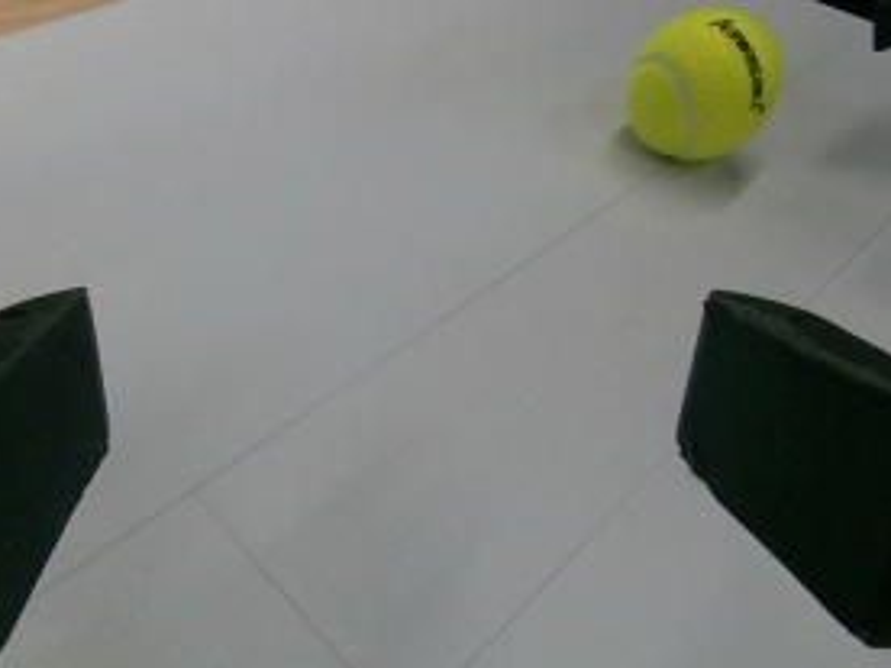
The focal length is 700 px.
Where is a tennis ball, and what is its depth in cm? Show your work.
Position in the image: (702, 88)
Endpoints: (633, 63), (773, 103)
Apparent size = sqrt((773 - 633)**2 + (103 - 63)**2) = 146 px
Actual size ~ 6.3 cm
Depth = focal length * actual size / apparent size = 700 * 6.3 / 146 = 30.2 cm
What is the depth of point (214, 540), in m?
0.202
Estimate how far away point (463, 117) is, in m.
0.360
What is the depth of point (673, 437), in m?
0.241
